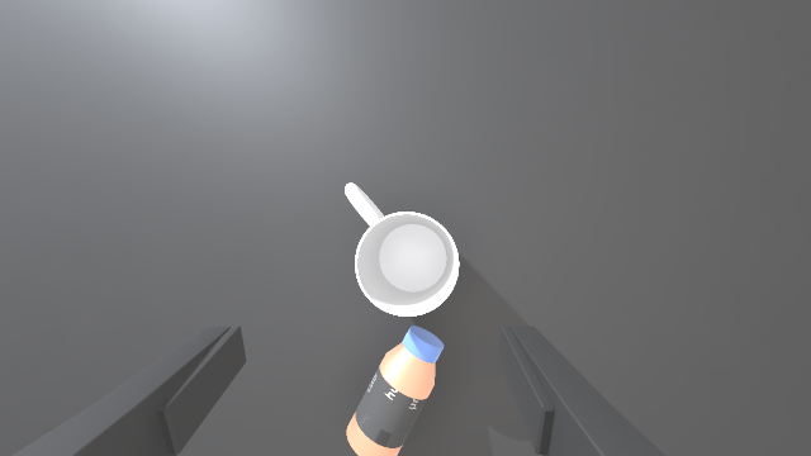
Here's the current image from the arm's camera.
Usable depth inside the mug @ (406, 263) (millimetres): 59 millimeters
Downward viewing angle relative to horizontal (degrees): 84 deg
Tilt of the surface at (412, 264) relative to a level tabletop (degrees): 0 deg
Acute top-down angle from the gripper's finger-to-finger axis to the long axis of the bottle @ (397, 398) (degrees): 62 deg
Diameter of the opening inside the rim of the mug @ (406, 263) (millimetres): 67 millimeters
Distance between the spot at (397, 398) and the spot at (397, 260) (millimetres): 104 millimeters
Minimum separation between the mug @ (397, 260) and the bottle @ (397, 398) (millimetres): 20 millimeters
